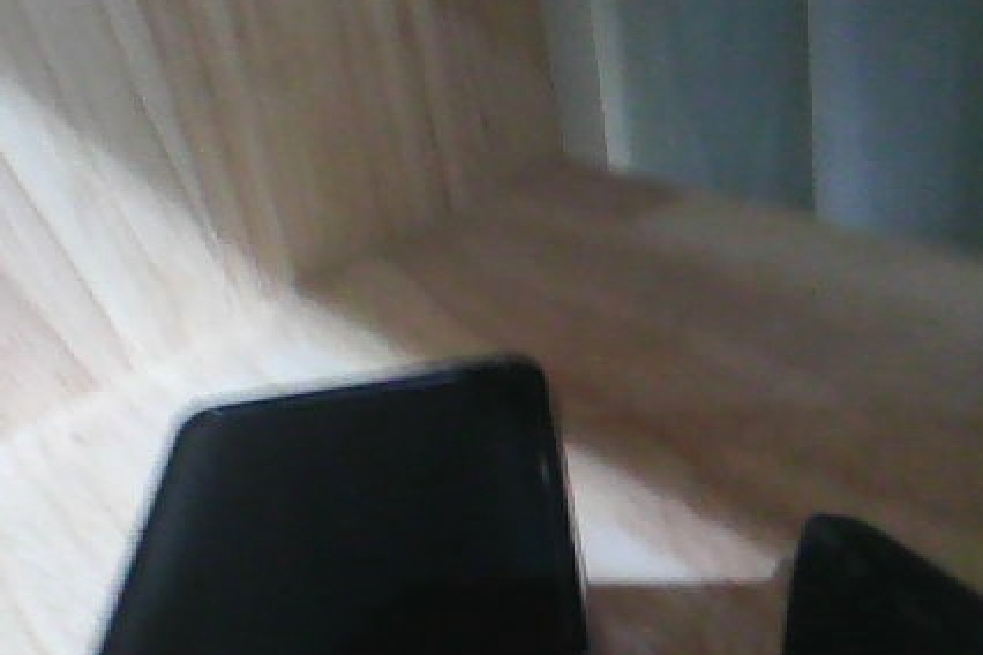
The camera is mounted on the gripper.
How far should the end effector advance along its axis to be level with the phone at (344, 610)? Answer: About 0.7 in.
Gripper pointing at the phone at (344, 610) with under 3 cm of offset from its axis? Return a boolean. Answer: True
